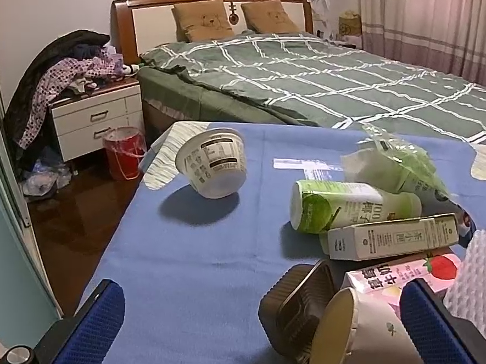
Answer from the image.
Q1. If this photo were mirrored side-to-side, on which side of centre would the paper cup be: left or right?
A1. left

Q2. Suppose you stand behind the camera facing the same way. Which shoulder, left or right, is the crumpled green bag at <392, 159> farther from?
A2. left

